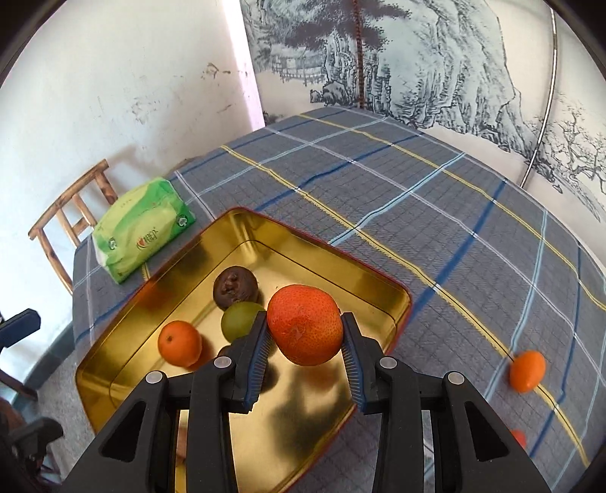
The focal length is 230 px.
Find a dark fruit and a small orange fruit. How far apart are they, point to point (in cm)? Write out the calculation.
Dark fruit: at (236, 283), depth ≈ 18.2 cm
Small orange fruit: at (303, 315), depth ≈ 9.8 cm
Gap in the image plane ≈ 5.4 cm
Depth gap = 18.2 - 9.8 = 8.4 cm
Total distance = sqrt(gap in the image plane^2 + depth gap^2) = sqrt(5.4^2 + 8.4^2) = 10.0 cm
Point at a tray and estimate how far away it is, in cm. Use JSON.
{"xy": [303, 404], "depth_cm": 14.5}
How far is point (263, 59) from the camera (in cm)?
63.6
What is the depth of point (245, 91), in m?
0.823
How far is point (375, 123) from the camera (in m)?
0.448
